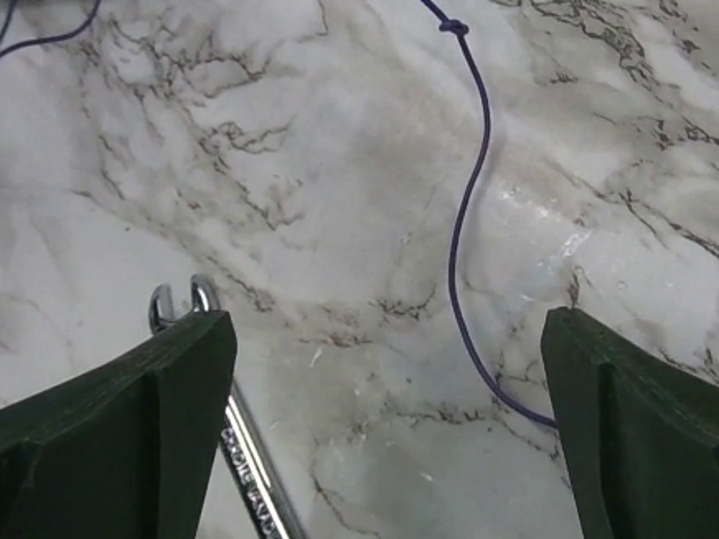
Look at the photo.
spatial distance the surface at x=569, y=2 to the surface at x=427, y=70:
48mm.
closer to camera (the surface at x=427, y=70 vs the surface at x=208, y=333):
The surface at x=208, y=333.
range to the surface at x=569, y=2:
189mm.
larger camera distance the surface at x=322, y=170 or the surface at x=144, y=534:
The surface at x=322, y=170.
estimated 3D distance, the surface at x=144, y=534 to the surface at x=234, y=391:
109mm.
